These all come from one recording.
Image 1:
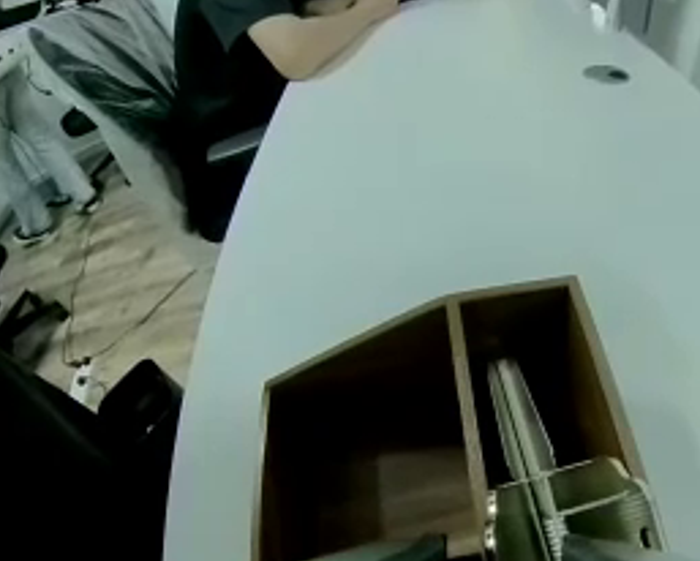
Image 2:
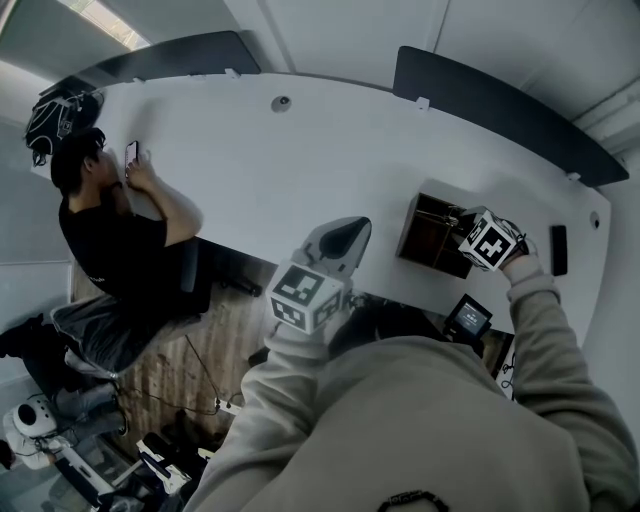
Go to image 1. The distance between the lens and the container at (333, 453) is 10.1 inches.
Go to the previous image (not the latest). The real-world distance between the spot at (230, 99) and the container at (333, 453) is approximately 35.1 inches.
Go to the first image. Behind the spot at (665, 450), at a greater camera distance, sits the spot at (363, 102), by 15.7 inches.
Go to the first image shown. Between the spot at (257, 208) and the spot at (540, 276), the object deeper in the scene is the spot at (257, 208).
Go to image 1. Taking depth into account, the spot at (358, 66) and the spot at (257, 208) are 14.2 inches apart.
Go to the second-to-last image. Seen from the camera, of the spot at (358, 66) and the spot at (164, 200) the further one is the spot at (164, 200).
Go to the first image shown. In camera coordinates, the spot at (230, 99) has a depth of 36.9 inches.
